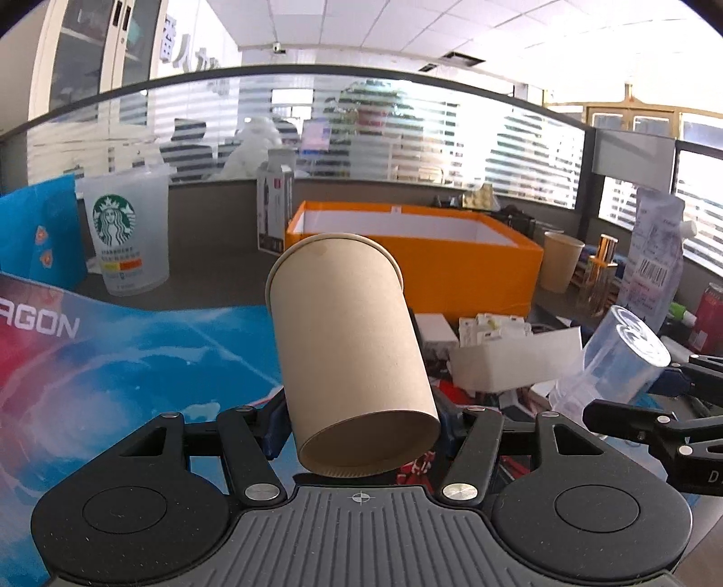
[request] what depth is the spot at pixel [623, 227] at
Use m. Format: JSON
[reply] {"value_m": 0.562}
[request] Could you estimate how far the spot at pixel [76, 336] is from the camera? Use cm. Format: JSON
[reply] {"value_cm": 29.4}
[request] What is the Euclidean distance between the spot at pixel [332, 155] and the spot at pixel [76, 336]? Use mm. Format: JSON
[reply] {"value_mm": 507}
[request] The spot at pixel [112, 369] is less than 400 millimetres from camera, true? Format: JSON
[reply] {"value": true}
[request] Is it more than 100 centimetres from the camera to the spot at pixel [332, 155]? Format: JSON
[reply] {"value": false}
